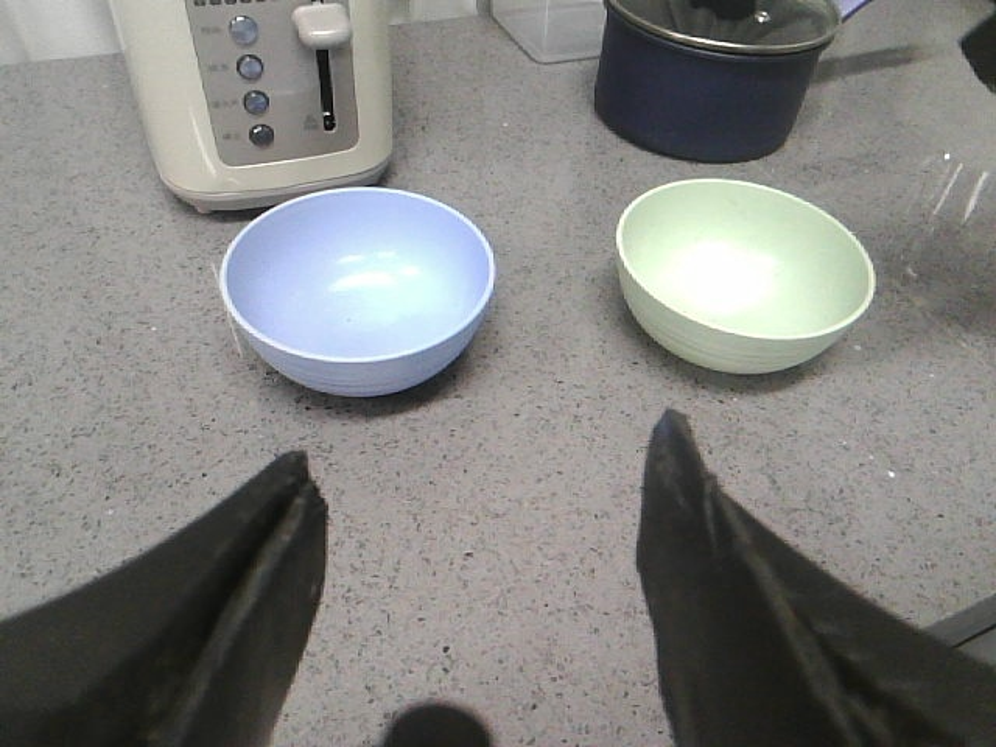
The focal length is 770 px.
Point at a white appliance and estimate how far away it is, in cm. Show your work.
Position in the image: (265, 94)
Endpoints: (139, 105), (391, 105)
Size in pixels = 391 − 139 = 252 px
Actual size ≈ 14.3 cm
Distance from the camera = focal length × actual size ÷ size in pixels = 770 × 14.3 ÷ 252 = 43.7 cm
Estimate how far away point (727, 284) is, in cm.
46.4
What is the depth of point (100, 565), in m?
0.321
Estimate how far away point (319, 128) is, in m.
0.458
